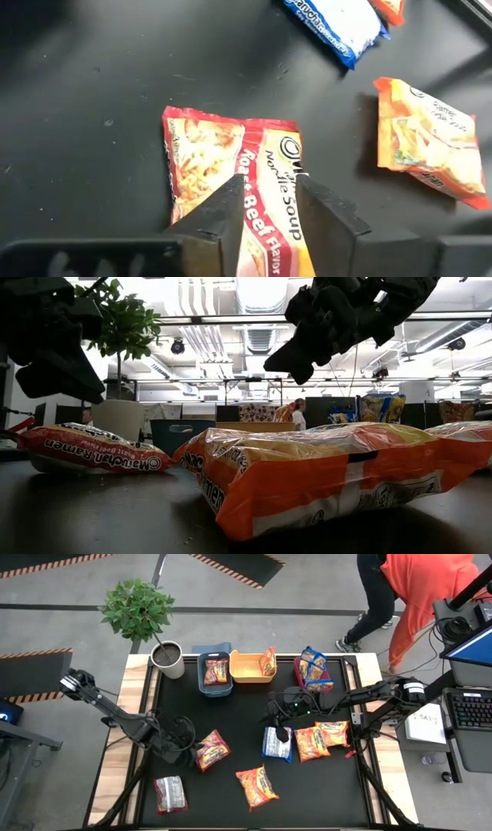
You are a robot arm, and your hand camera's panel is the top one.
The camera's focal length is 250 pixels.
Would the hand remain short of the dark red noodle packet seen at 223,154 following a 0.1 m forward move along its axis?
no
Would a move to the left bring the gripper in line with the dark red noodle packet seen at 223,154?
yes
